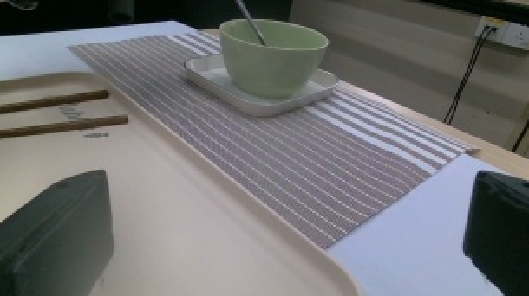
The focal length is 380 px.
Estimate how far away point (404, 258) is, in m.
0.240
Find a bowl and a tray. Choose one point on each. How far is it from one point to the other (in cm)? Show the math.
Bowl: pixel (271, 70), depth: about 38.4 cm
Tray: pixel (222, 293), depth: about 20.1 cm
Difference across the image: about 16.7 cm
Depth difference = 38.4 - 20.1 = 18.3 cm
Total distance = sqrt(difference across the image^2 + depth difference^2) = sqrt(16.7^2 + 18.3^2) = 24.8 cm
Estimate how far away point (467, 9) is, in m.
1.193
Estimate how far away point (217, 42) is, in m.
0.597
